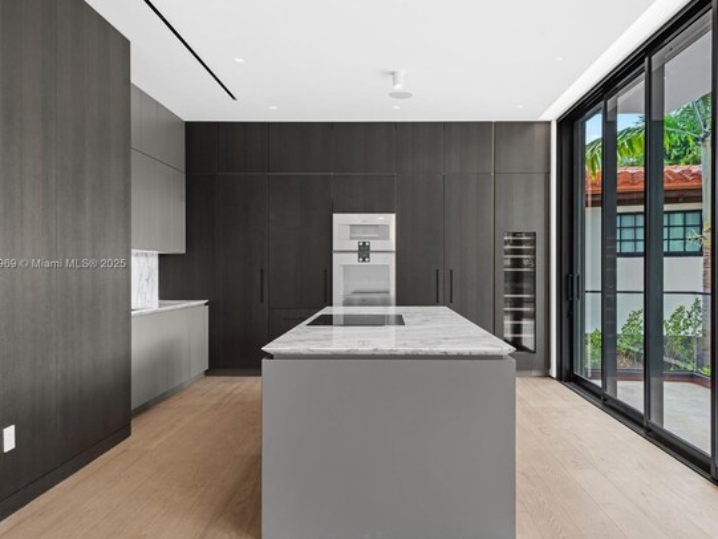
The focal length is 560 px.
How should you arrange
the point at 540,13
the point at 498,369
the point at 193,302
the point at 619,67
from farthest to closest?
the point at 193,302 → the point at 619,67 → the point at 540,13 → the point at 498,369

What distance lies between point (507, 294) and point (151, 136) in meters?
3.69

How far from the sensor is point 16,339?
2678 millimetres

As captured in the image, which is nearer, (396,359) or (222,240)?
(396,359)

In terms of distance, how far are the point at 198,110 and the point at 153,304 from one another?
73.9 inches

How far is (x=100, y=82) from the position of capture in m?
3.42

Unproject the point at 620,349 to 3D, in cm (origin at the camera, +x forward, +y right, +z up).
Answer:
(424, 200, -61)

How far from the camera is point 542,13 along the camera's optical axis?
3237 millimetres

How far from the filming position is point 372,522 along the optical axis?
7.49ft

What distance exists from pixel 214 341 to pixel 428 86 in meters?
3.26

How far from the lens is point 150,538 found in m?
2.40

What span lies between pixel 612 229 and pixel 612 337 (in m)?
0.85

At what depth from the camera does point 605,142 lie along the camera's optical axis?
447cm

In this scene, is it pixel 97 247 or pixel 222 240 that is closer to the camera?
pixel 97 247

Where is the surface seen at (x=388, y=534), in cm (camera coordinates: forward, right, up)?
(228, 12, -107)

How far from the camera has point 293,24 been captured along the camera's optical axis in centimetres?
343

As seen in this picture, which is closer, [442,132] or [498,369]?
[498,369]

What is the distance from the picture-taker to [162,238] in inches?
203

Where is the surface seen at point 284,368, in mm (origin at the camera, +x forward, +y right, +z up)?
(2288, -298, -399)

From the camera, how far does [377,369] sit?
229 cm

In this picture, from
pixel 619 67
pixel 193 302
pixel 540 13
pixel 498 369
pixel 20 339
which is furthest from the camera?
pixel 193 302

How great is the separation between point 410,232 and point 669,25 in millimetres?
2952

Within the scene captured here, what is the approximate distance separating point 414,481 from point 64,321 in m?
2.03
